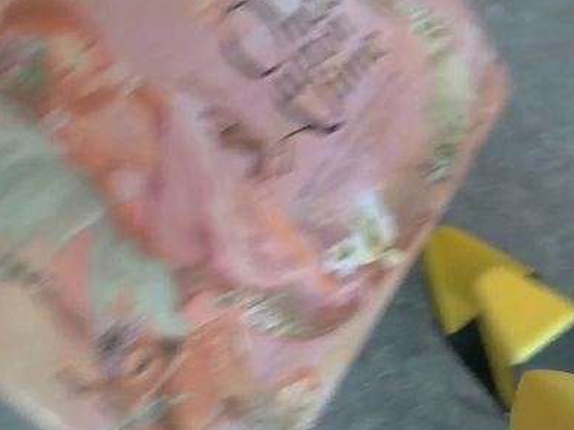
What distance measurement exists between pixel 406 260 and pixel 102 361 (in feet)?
0.422

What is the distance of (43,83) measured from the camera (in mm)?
153

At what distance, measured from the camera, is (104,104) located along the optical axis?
0.536ft

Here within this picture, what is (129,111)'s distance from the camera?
0.168 meters

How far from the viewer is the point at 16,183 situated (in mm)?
148

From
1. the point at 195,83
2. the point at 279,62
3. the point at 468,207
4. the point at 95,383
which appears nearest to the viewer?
the point at 95,383

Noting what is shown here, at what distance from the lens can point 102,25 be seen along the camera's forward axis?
0.537 ft

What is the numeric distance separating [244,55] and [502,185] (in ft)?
0.960

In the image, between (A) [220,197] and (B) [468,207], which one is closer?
(A) [220,197]

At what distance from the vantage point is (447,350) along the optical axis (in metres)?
0.385

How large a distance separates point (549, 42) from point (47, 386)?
469 millimetres

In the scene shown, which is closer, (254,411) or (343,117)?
(254,411)

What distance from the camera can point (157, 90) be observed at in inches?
6.87

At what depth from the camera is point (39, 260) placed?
0.151 metres

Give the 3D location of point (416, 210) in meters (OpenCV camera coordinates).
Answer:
(0.053, -0.002, 0.244)

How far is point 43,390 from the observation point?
0.150 meters

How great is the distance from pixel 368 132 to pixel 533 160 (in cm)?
27.7

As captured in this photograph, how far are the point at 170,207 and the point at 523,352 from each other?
158 mm

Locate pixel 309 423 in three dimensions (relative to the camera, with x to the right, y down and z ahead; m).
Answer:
(0.007, 0.071, 0.205)

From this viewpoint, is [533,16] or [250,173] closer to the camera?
[250,173]

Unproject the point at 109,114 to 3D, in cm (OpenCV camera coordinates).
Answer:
(-5.2, -2.9, 16.4)

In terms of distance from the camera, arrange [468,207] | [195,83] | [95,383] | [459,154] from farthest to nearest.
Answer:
[468,207] → [459,154] → [195,83] → [95,383]

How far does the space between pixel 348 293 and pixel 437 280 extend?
0.135 metres
